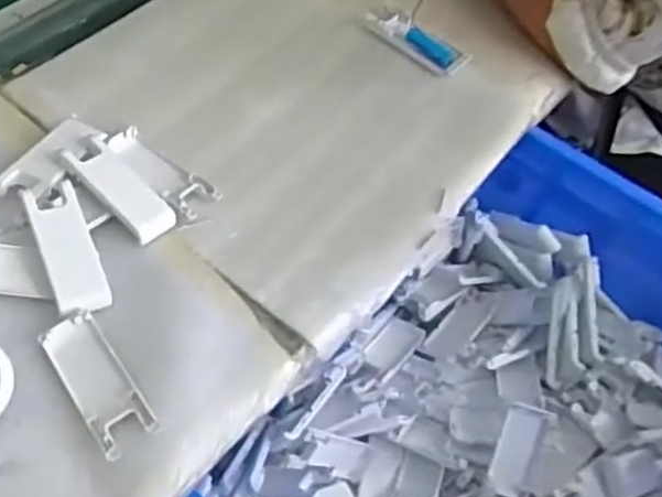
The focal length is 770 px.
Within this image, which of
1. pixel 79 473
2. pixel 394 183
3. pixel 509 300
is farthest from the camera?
pixel 509 300

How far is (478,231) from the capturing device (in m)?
0.835

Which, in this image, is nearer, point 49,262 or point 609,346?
point 49,262

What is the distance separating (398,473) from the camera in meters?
0.757

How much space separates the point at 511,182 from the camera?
84.2cm

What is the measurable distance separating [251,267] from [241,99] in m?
0.195

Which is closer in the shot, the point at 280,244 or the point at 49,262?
the point at 49,262

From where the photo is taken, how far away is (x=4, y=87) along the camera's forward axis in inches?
24.91

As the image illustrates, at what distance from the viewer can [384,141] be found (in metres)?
0.686

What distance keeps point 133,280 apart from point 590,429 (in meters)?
0.471

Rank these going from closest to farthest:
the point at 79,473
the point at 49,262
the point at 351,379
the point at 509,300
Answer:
1. the point at 79,473
2. the point at 49,262
3. the point at 351,379
4. the point at 509,300

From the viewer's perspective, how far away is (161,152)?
2.039 ft

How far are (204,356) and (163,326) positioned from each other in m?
0.036

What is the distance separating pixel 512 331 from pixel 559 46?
0.279 meters

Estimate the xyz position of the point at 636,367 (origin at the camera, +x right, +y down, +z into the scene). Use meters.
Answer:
(0.282, 0.113, 0.799)

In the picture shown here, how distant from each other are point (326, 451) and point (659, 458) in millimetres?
289

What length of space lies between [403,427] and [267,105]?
1.069 feet

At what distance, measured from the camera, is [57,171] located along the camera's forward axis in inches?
22.30

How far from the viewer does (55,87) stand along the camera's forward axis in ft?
2.142

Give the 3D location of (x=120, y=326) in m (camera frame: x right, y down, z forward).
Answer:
(-0.145, 0.054, 0.511)

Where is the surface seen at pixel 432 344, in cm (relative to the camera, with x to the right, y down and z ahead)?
(9.8, 9.8, 81.9)

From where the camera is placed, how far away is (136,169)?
59.2cm

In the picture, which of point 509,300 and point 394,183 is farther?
point 509,300
